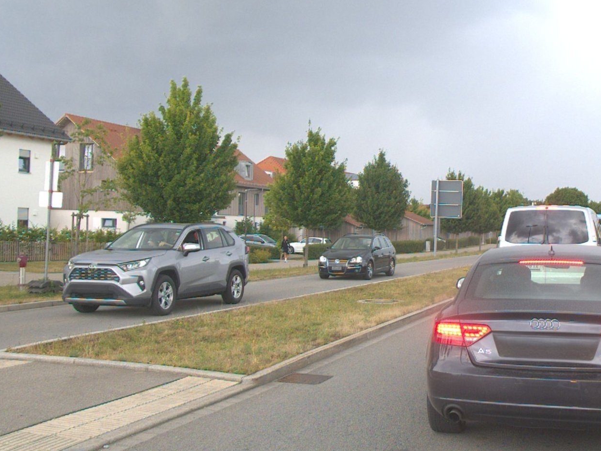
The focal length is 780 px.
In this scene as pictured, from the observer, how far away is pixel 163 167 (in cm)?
2796

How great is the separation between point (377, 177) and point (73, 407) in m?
44.8

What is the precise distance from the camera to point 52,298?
17.4 metres

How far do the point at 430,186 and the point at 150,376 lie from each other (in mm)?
54086

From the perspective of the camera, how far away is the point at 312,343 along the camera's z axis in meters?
10.1

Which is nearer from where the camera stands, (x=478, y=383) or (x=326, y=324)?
(x=478, y=383)

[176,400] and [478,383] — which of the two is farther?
[176,400]

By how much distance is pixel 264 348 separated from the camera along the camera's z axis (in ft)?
31.9

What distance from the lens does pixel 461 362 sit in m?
5.12

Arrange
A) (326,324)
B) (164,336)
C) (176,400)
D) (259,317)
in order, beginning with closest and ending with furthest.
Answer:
(176,400) → (164,336) → (326,324) → (259,317)

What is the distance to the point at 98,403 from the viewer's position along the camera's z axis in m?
6.97

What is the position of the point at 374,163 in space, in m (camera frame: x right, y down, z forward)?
(4.90, -3.93, 51.56)

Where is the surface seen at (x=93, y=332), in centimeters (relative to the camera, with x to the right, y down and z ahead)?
(-312, 154, 1209)

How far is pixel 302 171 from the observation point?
40005 millimetres

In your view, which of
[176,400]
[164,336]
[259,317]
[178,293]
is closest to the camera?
[176,400]

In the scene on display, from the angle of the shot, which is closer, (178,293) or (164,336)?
(164,336)

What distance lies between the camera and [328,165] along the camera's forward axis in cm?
3997

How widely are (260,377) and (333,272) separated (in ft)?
57.2

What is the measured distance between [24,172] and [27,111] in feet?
12.9

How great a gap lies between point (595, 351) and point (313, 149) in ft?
115

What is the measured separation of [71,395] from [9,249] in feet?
101

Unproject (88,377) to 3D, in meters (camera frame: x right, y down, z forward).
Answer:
(-2.15, 1.47, 8.14)

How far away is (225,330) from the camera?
11.4 meters
